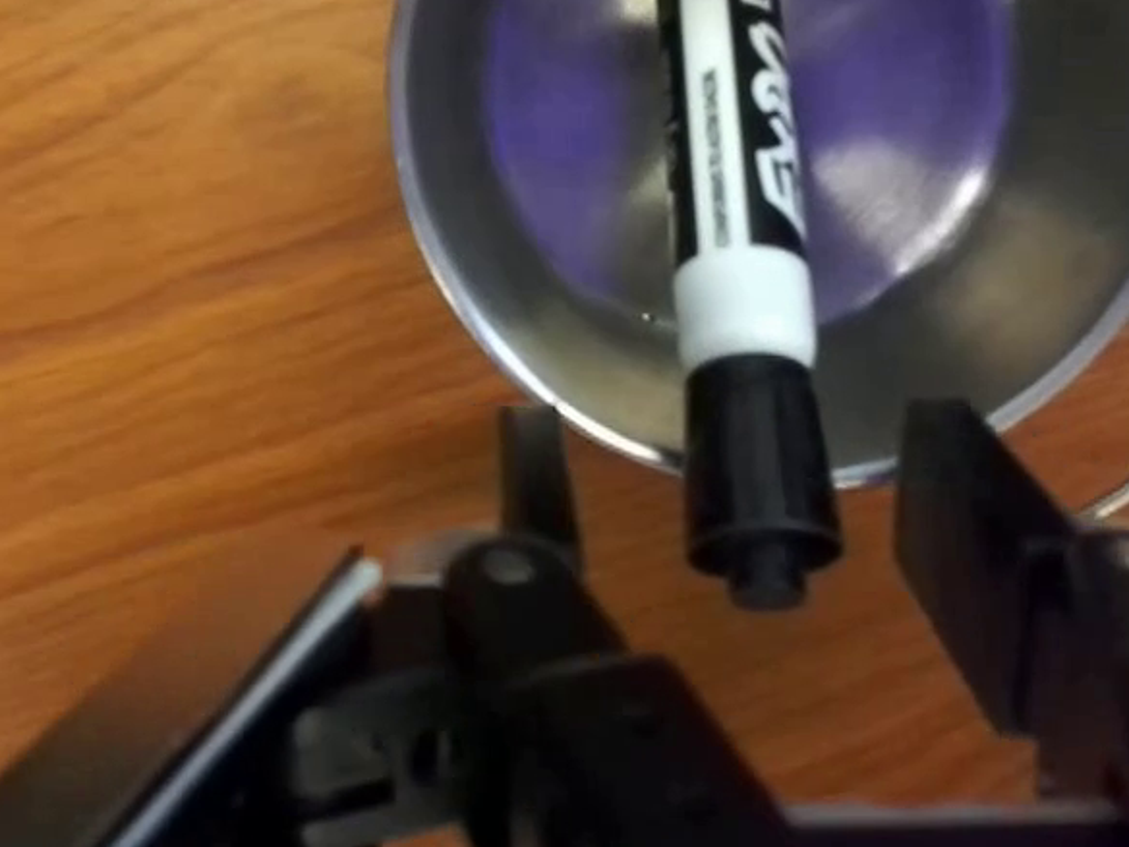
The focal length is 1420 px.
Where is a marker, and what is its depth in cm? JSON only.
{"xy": [760, 476], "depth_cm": 14.6}
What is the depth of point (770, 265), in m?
0.175
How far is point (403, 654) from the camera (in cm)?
11.3
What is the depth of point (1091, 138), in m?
0.186
